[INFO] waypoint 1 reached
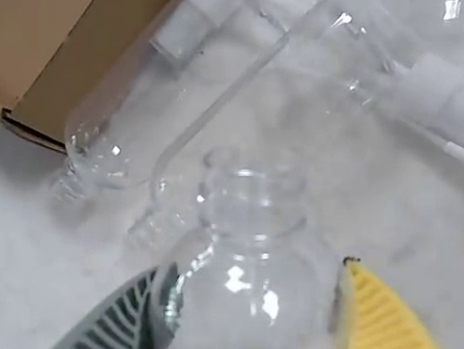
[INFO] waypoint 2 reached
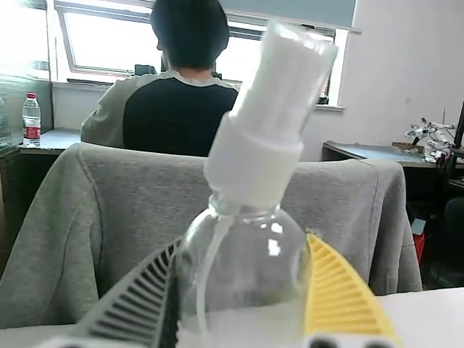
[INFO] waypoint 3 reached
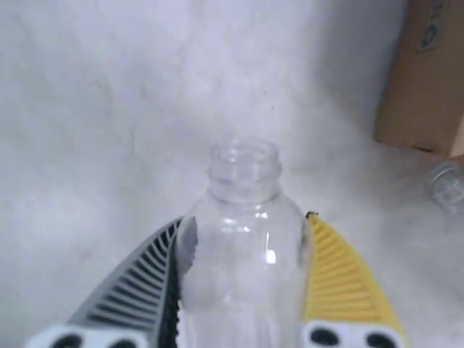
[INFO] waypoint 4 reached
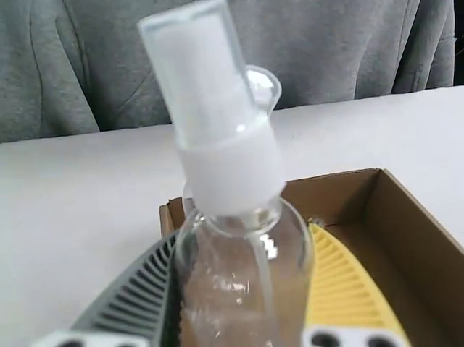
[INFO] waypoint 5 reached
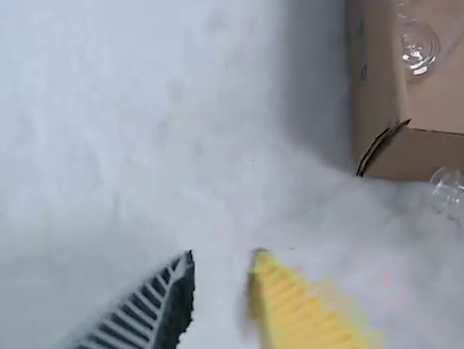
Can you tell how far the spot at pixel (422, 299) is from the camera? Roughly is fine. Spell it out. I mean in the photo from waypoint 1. One hundred seventy millimetres
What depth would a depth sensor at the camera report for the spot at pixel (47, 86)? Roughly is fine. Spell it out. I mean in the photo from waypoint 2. Two thousand two hundred twenty-four millimetres
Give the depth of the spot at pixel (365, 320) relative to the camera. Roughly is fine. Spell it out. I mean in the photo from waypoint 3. Eighty-one millimetres
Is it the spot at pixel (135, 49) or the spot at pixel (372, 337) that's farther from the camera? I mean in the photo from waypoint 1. The spot at pixel (135, 49)
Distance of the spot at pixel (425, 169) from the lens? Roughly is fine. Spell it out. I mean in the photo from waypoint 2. One thousand nine hundred twenty millimetres
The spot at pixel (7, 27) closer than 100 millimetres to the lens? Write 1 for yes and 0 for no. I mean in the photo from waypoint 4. 0
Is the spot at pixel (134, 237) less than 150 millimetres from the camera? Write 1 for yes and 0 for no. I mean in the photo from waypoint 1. 0
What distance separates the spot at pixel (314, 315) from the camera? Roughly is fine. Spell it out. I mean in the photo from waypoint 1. One hundred one millimetres
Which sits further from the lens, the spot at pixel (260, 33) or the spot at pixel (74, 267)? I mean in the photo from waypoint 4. The spot at pixel (260, 33)
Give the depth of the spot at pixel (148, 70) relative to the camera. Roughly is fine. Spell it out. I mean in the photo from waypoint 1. Two hundred twenty-one millimetres
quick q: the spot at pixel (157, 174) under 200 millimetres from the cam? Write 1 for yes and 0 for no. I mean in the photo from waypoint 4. 0
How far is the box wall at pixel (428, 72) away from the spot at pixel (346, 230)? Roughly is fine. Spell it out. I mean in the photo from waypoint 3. Seventy-seven millimetres
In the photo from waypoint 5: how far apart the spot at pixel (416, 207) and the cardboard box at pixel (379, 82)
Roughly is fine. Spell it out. Fifty-five millimetres
